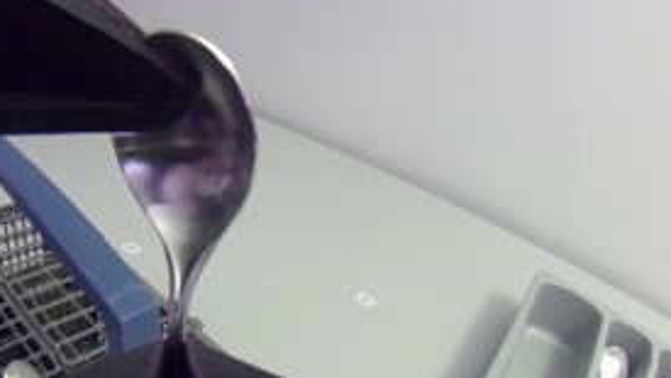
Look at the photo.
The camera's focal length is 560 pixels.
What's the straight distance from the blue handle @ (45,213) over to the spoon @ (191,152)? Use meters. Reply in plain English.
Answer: Close to 0.122 meters.
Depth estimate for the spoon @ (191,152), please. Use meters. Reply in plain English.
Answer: That's 0.098 meters.
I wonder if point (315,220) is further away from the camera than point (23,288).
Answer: Yes
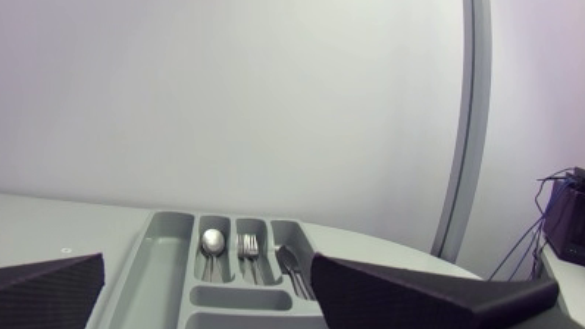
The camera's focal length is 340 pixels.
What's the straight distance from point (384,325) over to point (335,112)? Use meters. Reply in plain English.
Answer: Close to 0.776 meters.
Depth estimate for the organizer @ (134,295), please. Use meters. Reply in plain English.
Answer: That's 0.382 meters.
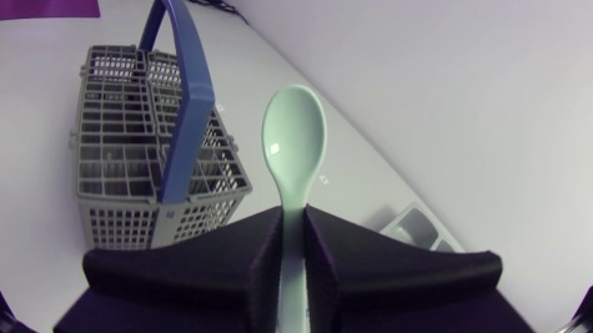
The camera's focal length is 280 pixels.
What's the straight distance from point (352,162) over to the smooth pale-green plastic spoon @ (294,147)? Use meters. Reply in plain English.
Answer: Close to 0.518 meters.
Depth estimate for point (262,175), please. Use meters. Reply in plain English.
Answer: That's 0.443 meters.
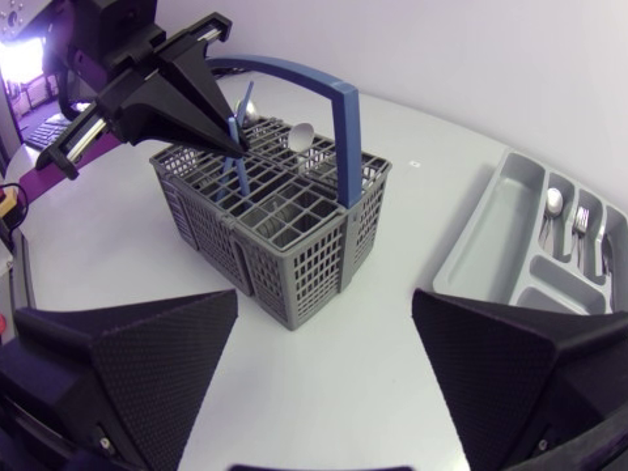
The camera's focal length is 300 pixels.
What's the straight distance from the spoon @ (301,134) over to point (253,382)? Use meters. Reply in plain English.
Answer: Close to 0.237 meters.
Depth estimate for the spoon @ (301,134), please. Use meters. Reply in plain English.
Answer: That's 0.278 meters.
